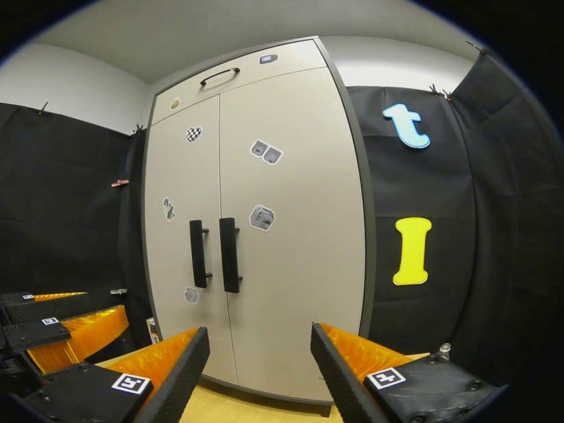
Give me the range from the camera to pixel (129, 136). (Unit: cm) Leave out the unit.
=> 117.0
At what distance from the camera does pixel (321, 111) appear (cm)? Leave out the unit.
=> 35.3
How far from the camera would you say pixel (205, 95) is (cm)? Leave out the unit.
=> 44.9
